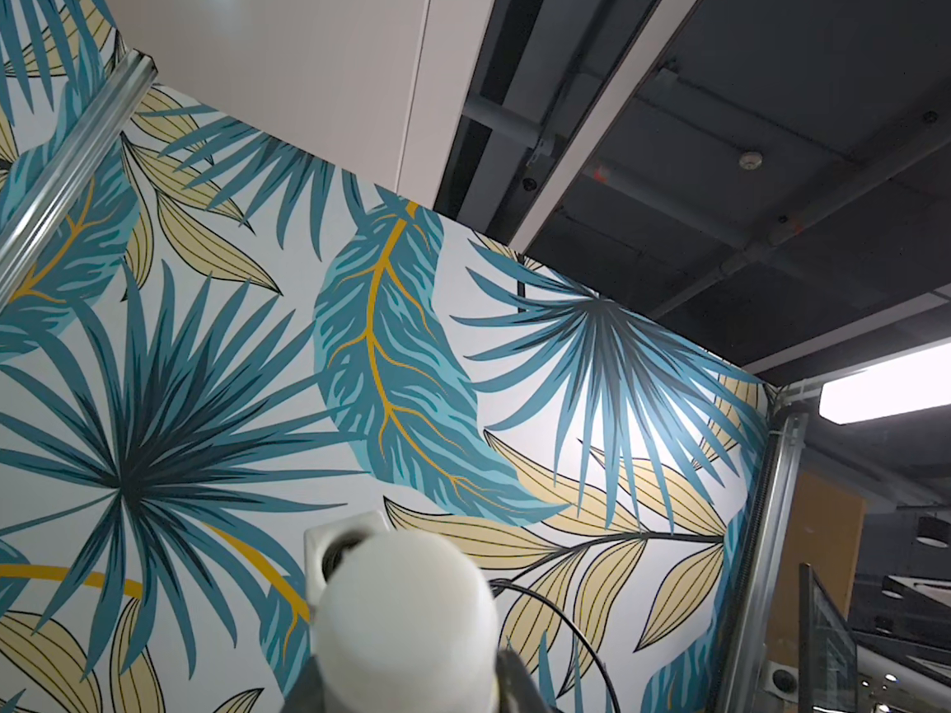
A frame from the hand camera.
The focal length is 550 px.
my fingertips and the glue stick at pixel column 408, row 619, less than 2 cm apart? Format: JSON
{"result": false}
